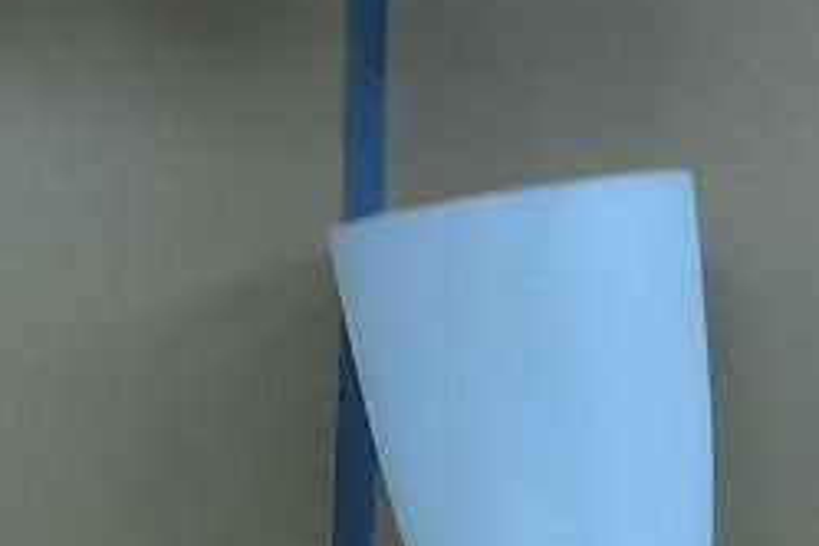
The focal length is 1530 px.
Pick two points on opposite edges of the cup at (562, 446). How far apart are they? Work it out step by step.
Physical size ≈ 6.9 cm
Edge pixels: (382, 476), (710, 422)
Size in the image = sqrt((710 - 382)^2 + (476 - 422)^2) = 332 px
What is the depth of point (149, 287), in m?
0.347
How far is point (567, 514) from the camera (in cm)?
29.8
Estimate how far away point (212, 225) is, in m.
0.350
